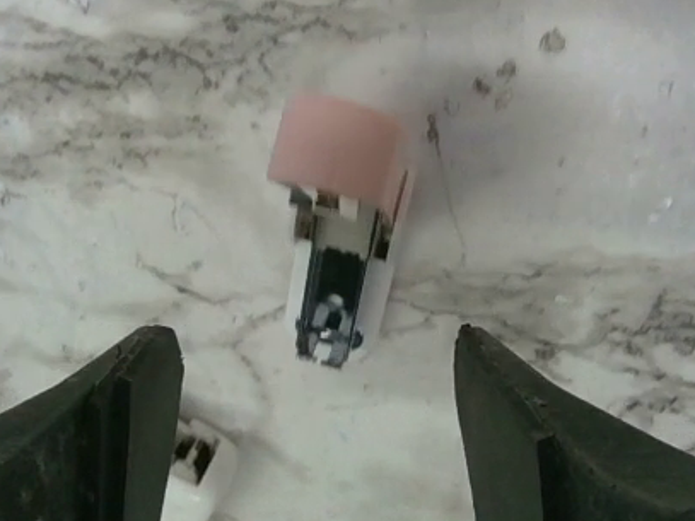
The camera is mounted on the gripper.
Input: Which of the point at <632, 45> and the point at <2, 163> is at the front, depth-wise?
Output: The point at <632, 45>.
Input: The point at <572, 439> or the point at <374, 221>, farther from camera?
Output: The point at <374, 221>.
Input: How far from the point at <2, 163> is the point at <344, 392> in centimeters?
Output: Roughly 12.3 centimetres.
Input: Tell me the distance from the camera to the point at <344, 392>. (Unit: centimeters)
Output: Roughly 23.0 centimetres.
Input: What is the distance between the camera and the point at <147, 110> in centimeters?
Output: Roughly 20.0 centimetres.
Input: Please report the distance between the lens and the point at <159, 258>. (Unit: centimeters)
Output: Roughly 22.1 centimetres.
